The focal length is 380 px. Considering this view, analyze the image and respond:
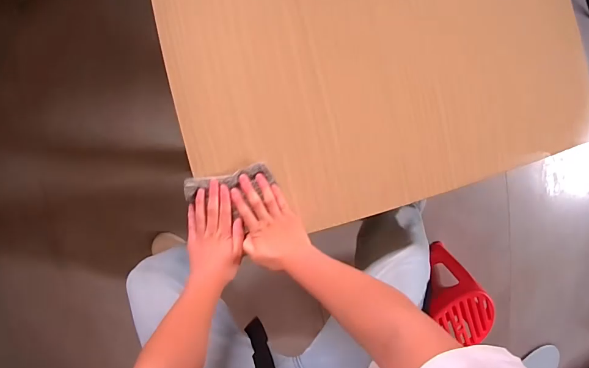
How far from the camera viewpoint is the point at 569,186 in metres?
1.244

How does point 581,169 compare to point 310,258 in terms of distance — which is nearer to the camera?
point 310,258

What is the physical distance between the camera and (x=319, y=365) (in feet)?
1.677

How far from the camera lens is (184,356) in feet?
1.127

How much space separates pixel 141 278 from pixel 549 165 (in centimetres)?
147.0

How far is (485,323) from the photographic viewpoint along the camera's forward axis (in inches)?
37.42

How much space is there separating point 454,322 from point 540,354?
853mm

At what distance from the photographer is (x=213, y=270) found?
51.7 cm

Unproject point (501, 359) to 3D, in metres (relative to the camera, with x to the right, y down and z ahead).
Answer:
(0.166, 0.139, 0.242)

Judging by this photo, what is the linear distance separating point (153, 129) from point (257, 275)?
1.775ft

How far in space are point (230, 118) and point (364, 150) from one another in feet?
0.710

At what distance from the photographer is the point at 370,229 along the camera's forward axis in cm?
88.5

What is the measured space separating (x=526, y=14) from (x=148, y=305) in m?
0.916

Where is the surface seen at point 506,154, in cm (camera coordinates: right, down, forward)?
(40.6, -5.5, 63.7)

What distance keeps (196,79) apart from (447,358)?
494mm

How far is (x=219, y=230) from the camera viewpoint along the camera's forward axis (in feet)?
1.843

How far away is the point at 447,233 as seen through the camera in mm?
1235

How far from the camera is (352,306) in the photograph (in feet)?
1.181

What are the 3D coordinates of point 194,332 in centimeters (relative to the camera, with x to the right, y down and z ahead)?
(-11.1, 16.7, 38.8)
